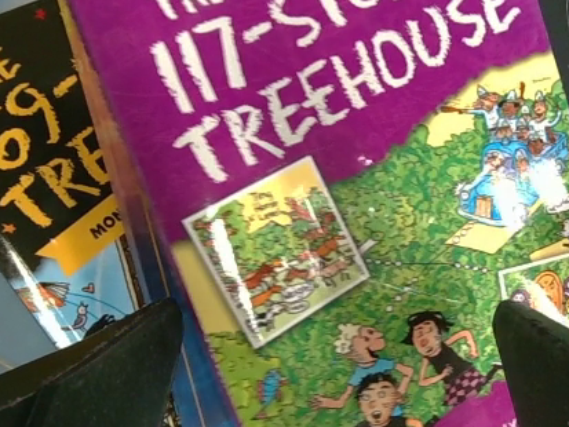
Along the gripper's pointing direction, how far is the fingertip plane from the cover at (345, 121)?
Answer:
about 4.0 centimeters
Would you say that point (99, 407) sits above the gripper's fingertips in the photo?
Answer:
no
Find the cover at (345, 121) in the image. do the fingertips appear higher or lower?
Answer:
lower
